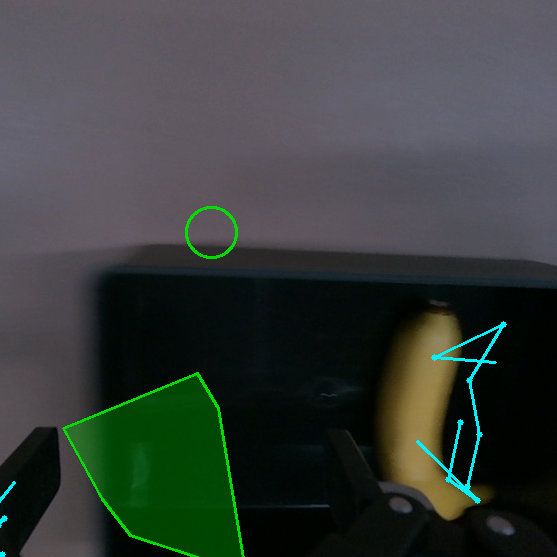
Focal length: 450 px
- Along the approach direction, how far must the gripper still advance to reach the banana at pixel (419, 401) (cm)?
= 15
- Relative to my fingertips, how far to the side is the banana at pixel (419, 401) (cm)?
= right 15
